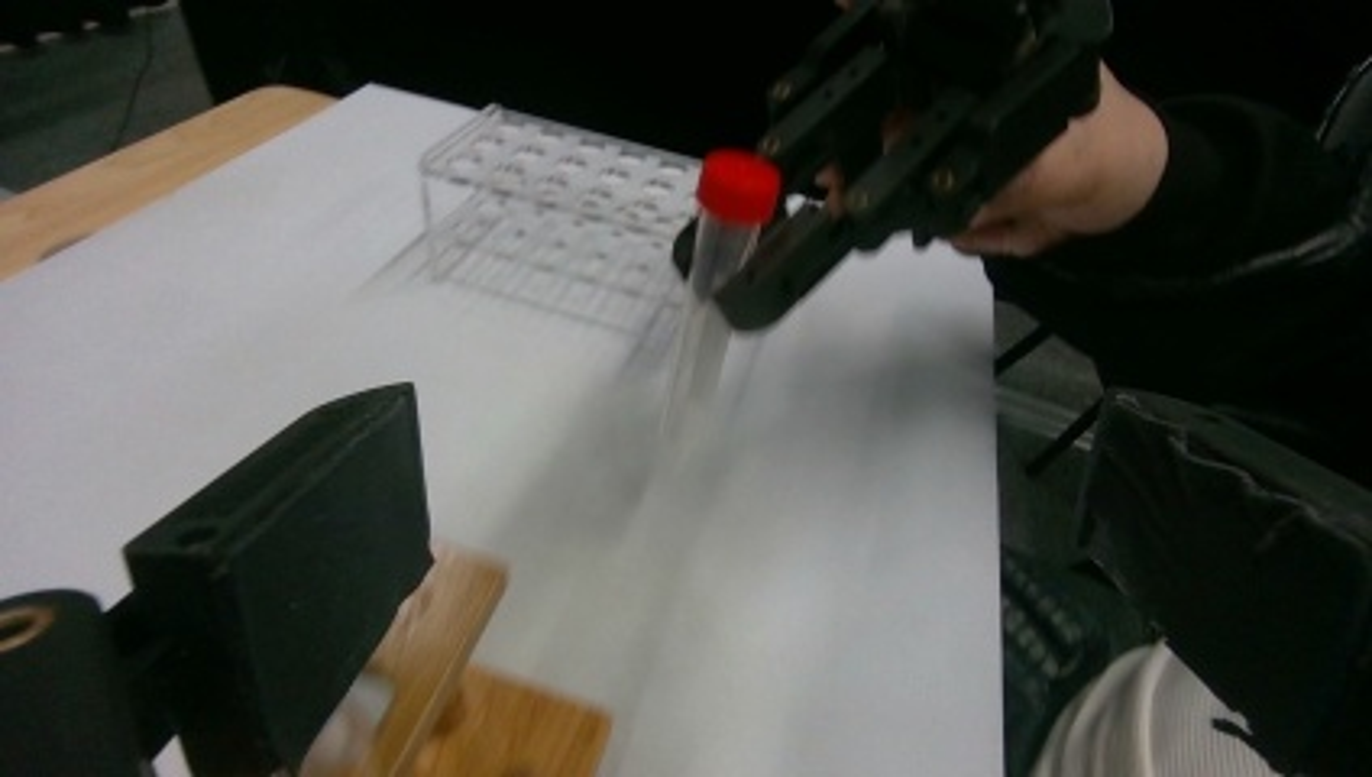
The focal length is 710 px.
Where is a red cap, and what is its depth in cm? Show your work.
Location: (739, 179)
Edges: (700, 176), (778, 196)
Span in the image = sqrt((778 - 700)**2 + (196 - 176)**2) = 81 px
True span ~ 2.1 cm
Depth = focal length * true span / span in the image = 710 * 2.1 / 81 = 18.4 cm
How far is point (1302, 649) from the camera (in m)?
0.062
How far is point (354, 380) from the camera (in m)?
0.333
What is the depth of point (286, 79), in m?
1.344
